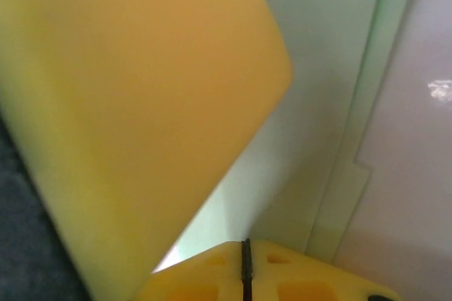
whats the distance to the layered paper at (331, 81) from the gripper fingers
About 2.0 in from the layered paper at (331, 81).

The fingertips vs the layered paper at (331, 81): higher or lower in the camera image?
In the camera image, the fingertips appear lower than the layered paper at (331, 81).

